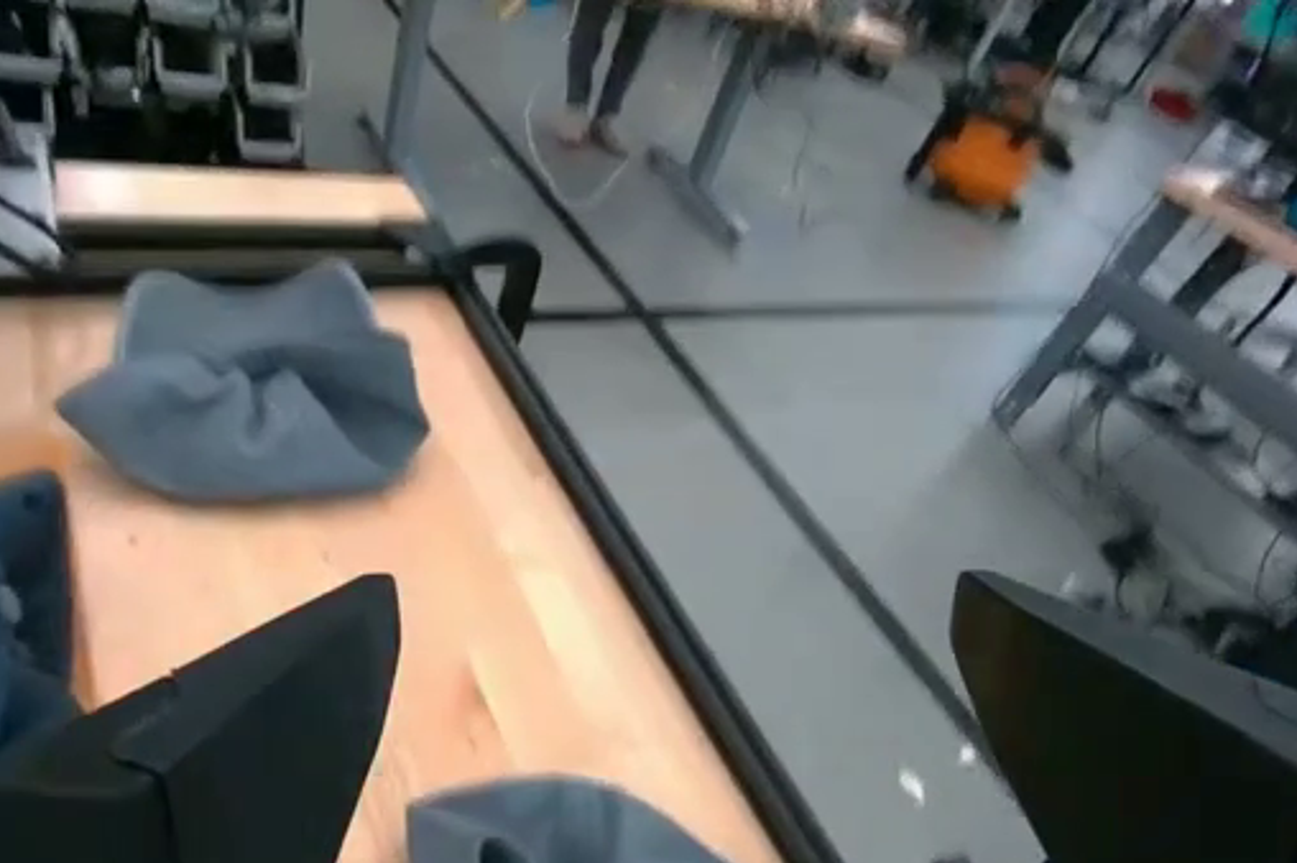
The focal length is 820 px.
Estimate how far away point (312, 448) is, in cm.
49.3
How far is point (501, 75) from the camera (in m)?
3.506
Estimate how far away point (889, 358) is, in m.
2.687
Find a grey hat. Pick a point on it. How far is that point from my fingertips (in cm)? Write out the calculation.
Where the fingertips would meet: pixel (670, 604), depth ≈ 10.9 cm
Grey hat: pixel (248, 407), depth ≈ 49.3 cm
Forward = object depth - fingertip depth = 49.3 - 10.9 = 38.4 cm
Right of the fingertips ≈ -21.6 cm
Down from the fingertips ≈ -5.3 cm
Distance = √(forward² + right² + down²) = √(38.4² + (-21.6)² + (-5.3)²) = 44.4 cm
